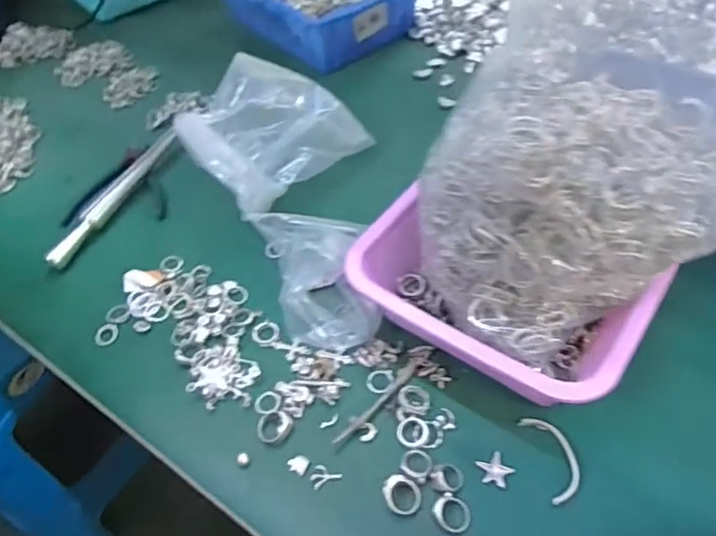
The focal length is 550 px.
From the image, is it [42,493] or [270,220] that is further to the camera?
[42,493]

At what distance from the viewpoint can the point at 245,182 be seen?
0.544 m

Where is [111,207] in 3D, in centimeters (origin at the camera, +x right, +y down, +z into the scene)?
(-27.5, -6.7, 61.2)

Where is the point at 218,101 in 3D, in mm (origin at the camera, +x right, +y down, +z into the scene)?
(-156, -186, 614)

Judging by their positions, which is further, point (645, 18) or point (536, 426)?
point (645, 18)

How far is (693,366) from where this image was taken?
0.456m

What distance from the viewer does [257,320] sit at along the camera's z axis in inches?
20.24

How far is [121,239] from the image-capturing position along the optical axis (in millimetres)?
591

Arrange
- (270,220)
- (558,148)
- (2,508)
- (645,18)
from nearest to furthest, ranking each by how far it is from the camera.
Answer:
(558,148) < (270,220) < (645,18) < (2,508)

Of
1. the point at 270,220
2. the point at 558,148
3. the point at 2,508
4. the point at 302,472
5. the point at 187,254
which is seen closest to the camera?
the point at 558,148

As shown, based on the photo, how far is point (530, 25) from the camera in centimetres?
76.9

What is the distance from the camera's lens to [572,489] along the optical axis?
0.394 m

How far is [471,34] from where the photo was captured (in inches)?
31.48

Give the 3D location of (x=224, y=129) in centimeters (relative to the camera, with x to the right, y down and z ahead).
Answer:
(-14.8, -15.4, 61.1)

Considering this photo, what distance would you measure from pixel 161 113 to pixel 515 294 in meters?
0.548

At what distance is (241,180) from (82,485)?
751 mm

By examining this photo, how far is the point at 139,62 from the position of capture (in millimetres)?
820

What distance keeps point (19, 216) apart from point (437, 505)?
1.796ft

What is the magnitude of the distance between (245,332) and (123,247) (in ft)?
0.601

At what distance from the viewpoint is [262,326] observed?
0.508 m

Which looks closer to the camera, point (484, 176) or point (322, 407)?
point (484, 176)

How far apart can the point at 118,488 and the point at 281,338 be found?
743 millimetres

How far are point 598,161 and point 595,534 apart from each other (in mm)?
258
